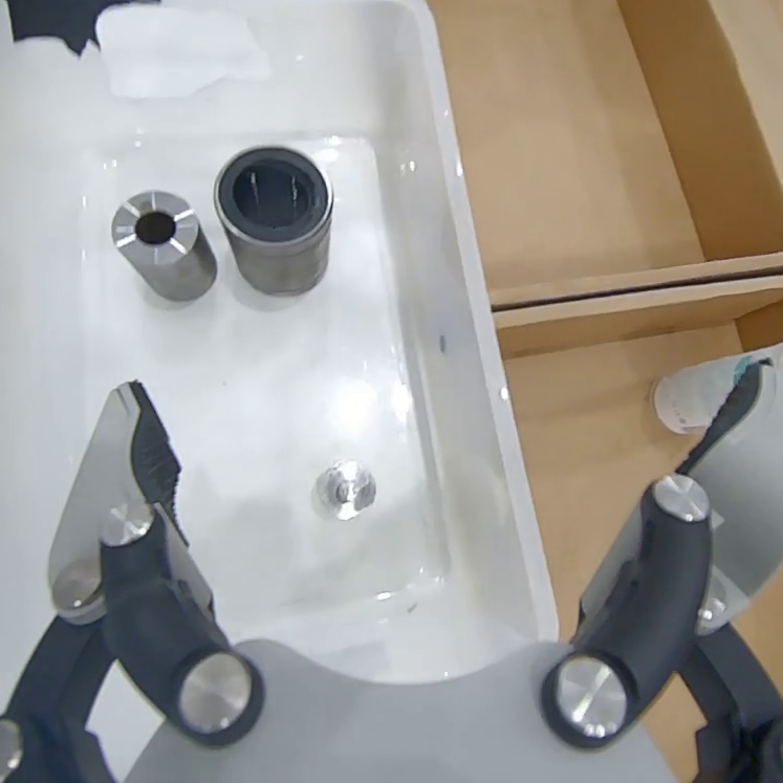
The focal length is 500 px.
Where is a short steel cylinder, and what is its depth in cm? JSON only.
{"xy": [273, 202], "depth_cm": 24.5}
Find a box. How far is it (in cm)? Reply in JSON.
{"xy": [669, 110], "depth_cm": 35.4}
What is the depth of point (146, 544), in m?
0.078
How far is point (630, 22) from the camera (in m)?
0.375
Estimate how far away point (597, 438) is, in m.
0.300
